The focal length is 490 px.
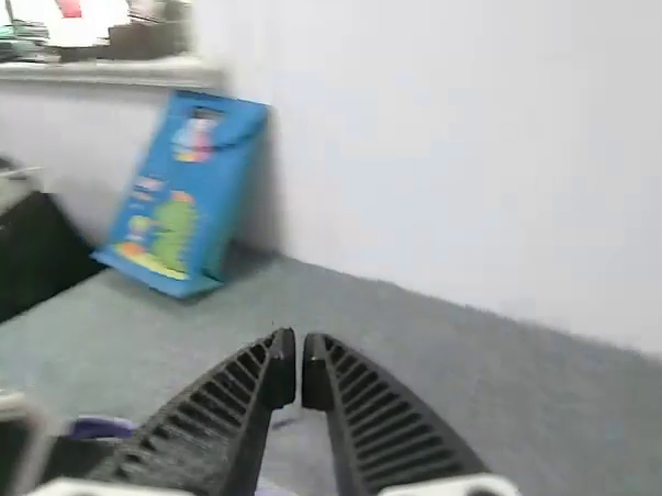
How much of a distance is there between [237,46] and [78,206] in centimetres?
58.2

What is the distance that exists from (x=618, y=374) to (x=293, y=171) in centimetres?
42.4

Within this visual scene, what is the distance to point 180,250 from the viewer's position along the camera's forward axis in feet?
2.012

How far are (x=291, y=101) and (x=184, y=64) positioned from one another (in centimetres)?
16.4

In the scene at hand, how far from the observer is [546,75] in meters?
0.422

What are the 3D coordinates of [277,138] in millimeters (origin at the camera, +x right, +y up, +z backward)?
(-69, 141, -639)

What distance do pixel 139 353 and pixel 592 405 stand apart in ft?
1.385

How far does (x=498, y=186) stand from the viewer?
0.483 meters

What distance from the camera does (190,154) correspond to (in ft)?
2.123

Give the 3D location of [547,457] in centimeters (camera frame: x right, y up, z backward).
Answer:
(16.2, -15.7, -37.2)

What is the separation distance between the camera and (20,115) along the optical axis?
40.30 inches

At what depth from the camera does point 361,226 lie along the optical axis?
2.007 feet

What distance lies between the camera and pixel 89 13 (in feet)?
2.955

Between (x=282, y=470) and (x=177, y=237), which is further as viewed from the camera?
(x=177, y=237)

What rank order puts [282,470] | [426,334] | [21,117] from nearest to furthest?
[282,470], [426,334], [21,117]

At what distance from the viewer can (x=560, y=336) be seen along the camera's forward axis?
1.595 feet

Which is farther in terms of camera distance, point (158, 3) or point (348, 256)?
point (158, 3)

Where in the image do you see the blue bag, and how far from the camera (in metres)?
[183,192], 0.637 metres
